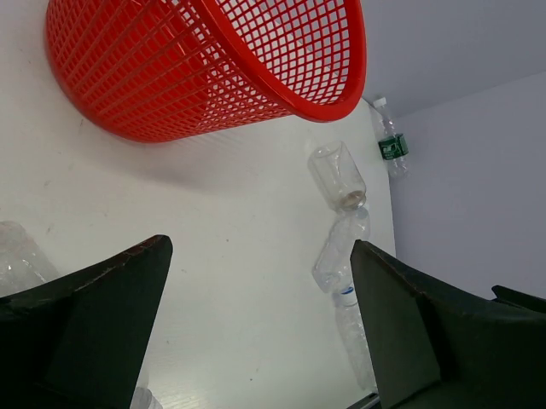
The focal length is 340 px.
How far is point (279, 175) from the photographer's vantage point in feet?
1.805

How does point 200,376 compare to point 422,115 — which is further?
point 422,115

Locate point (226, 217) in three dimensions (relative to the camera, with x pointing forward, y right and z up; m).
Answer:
(0.445, -0.062, -0.013)

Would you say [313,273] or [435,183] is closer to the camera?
[313,273]

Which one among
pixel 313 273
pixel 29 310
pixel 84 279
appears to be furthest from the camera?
pixel 313 273

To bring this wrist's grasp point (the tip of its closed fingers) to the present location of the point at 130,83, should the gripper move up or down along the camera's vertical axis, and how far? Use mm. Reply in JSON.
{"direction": "up", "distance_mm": 113}

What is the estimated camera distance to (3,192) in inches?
10.42

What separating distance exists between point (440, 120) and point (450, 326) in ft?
3.250

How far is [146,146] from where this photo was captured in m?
0.369

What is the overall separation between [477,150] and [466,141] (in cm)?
3.9

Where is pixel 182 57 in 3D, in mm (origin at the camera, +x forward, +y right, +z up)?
(208, -57, 94)

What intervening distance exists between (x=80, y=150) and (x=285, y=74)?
8.80 inches

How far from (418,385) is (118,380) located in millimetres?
87

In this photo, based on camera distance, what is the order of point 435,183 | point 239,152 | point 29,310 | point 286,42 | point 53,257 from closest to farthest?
1. point 29,310
2. point 53,257
3. point 286,42
4. point 239,152
5. point 435,183

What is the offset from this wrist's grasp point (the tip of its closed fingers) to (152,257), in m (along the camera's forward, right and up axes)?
(-0.020, -0.041, -0.003)

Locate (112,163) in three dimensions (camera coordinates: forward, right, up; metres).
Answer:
(0.337, -0.162, 0.045)

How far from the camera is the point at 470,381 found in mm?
63

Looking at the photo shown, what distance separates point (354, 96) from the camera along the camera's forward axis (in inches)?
11.30

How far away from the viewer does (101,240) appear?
31.7cm

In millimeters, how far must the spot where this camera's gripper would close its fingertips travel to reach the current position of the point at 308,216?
451

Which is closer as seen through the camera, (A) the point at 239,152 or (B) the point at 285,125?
(A) the point at 239,152

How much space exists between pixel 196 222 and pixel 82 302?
0.328 m

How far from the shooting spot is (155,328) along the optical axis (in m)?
0.345

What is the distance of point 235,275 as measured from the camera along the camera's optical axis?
17.40 inches

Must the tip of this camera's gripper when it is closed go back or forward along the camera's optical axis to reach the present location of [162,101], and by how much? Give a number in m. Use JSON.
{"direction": "forward", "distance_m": 0.116}

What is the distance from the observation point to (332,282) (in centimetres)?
62.3

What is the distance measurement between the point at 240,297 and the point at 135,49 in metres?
0.317
